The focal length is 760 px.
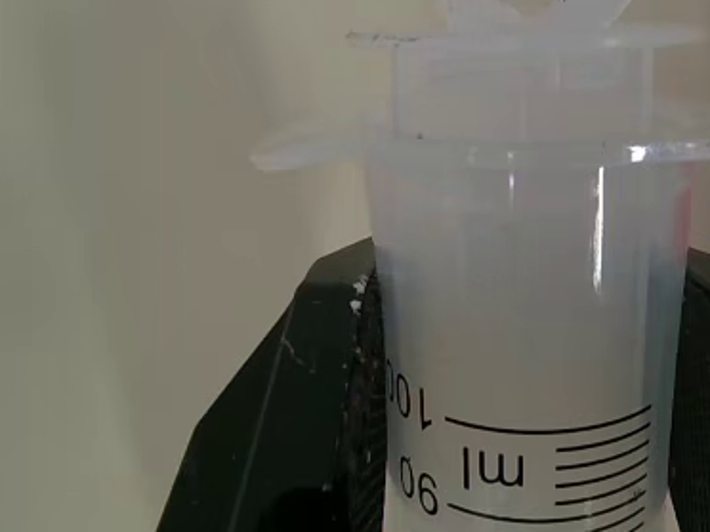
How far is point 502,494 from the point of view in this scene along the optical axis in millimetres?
82

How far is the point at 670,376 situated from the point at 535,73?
0.04 meters

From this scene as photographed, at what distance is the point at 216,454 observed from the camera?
0.218 feet

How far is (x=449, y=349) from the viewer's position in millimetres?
80

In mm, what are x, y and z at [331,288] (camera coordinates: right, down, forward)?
(-2, 2, 82)

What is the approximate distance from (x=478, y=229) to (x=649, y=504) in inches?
1.49

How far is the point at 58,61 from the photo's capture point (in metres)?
0.14

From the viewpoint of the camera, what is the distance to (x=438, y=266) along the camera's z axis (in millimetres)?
78

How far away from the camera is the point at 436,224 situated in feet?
0.25

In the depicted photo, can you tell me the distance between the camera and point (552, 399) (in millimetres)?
77

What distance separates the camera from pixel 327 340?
7.5cm

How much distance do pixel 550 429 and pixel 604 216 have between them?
0.076 ft

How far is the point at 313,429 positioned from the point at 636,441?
1.44 inches

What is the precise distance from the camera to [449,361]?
0.08 metres

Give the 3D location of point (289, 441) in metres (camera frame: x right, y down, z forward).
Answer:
(-0.005, 0.015, 0.066)

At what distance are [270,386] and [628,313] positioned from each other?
0.04 metres

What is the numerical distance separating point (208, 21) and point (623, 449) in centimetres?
10.4

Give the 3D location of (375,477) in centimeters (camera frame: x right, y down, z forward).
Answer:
(0.2, 2.2, 8.1)
